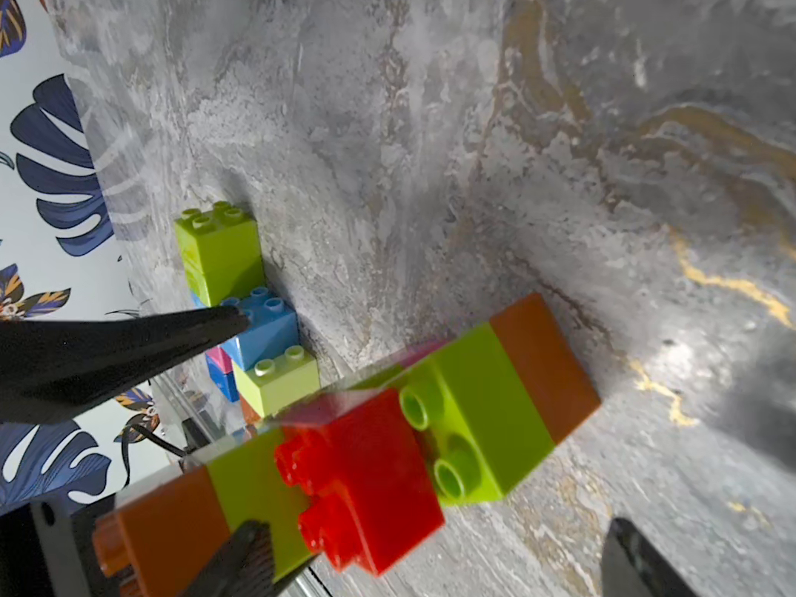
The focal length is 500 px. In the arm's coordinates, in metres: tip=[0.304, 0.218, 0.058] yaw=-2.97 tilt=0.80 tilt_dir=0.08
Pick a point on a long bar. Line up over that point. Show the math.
Long bar: pixel (473, 415)
Where the gripper would land: (491, 506)
Error right in the picture ~ -0.007 m
Error up in the picture ~ 0.016 m
Picture right, in the arm's axes = (cos(yaw), sin(yaw)) = (cos(-2.97), sin(-2.97)) = (-0.985, -0.171)
Picture up, in the arm's axes = (-sin(yaw), cos(yaw)) = (0.171, -0.985)
Move = error right * picture right + error up * picture up = -0.007 * (-0.985, -0.171) + 0.016 * (0.171, -0.985) = (0.010, -0.015) m
New position = tip + move = (0.304, 0.218) + (0.010, -0.015) = (0.314, 0.203) m
Distance to move = sqrt(0.010**2 + (-0.015)**2) = 0.018 m
Lined up already (within 0.02 m)? 0.018 < 0.02, so yes
